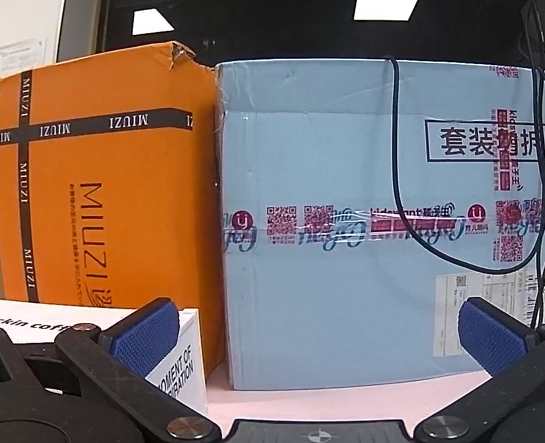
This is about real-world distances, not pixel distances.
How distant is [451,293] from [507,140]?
0.475ft

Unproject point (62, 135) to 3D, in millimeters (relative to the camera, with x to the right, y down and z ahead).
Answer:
(-180, -70, 336)

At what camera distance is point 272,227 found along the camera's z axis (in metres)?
0.35

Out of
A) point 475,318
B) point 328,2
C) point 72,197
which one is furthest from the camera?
point 328,2

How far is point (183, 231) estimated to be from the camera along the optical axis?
332mm

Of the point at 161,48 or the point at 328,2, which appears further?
the point at 328,2

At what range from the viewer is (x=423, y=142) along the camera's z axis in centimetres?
34.4

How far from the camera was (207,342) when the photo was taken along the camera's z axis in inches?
14.59

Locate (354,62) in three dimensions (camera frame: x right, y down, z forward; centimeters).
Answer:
(6.7, -13.2, 34.1)

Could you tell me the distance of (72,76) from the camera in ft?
1.08

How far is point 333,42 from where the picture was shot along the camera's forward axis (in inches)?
137.81

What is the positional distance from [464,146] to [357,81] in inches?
4.27

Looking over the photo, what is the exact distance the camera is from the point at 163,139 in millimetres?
318

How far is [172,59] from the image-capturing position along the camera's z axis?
0.31m

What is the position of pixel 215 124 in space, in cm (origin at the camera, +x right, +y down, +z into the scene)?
(-4.9, -8.1, 36.2)

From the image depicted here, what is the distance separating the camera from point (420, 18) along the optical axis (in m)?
3.32

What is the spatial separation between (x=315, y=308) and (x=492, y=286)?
158 mm

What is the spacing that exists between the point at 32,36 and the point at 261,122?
1887mm

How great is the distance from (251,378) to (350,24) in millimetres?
3574

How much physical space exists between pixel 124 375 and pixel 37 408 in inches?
0.77

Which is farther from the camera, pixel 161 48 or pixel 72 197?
pixel 72 197

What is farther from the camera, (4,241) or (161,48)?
(4,241)

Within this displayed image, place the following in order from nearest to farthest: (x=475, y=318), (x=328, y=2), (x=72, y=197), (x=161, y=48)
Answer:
(x=475, y=318) → (x=161, y=48) → (x=72, y=197) → (x=328, y=2)
